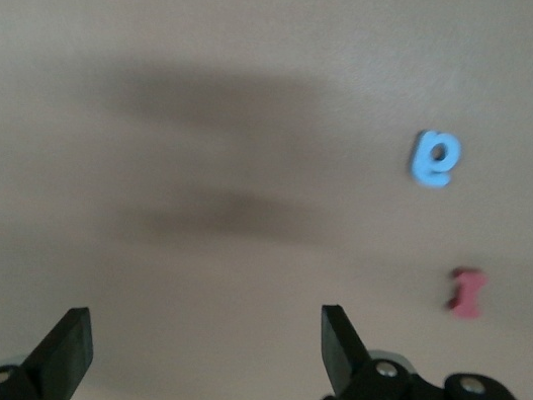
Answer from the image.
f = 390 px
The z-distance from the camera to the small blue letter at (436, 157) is 0.250 m.
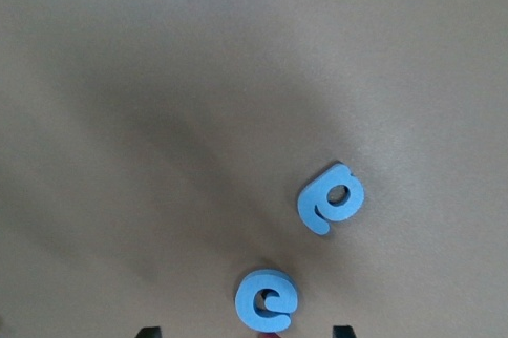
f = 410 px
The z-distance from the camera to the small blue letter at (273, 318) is 0.207 m.
